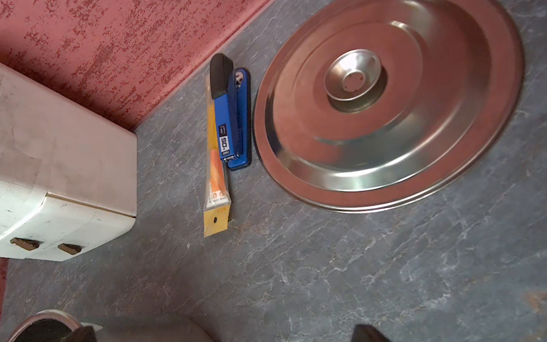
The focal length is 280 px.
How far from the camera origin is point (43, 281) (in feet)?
1.78

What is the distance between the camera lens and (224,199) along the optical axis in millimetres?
371

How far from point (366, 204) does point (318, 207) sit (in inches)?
1.92

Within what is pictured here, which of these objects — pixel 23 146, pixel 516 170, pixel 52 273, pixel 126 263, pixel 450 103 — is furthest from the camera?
pixel 52 273

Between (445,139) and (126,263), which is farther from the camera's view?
(126,263)

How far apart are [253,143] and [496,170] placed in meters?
0.24

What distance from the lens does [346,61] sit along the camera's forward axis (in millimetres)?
334

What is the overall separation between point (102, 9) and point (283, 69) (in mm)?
287

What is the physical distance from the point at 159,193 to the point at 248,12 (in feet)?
1.07

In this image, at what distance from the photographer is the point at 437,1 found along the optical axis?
330 millimetres

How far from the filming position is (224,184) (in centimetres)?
37.7

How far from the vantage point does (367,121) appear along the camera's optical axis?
0.32m

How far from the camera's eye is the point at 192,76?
0.51 metres

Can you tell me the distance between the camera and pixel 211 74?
0.39 metres

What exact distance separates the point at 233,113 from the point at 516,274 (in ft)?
0.99

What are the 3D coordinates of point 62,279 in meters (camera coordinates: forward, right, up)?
(0.509, -0.445, -0.213)

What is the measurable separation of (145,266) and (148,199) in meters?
0.11

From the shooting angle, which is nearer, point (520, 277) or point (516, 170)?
point (520, 277)

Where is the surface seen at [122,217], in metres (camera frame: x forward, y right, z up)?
(0.435, -0.258, -0.073)

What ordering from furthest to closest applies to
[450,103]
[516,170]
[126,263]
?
[126,263] > [450,103] > [516,170]

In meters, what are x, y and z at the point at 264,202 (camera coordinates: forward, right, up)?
(0.356, -0.014, -0.037)

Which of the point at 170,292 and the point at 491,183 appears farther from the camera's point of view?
the point at 170,292

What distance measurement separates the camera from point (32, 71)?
406 mm
